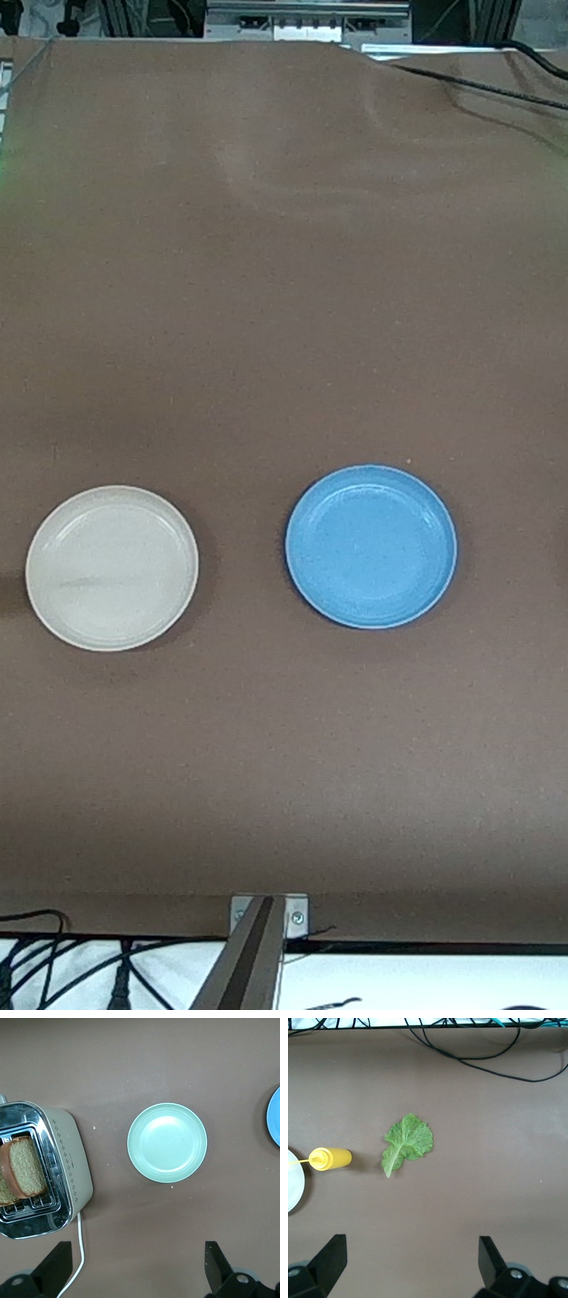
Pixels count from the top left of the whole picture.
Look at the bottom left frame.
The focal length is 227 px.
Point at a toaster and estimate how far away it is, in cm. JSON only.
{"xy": [72, 1164], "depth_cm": 46.9}
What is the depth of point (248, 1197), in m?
0.610
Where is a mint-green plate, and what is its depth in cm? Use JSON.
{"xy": [167, 1141], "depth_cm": 58.0}
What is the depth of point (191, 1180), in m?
0.601
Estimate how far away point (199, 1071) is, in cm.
56.5
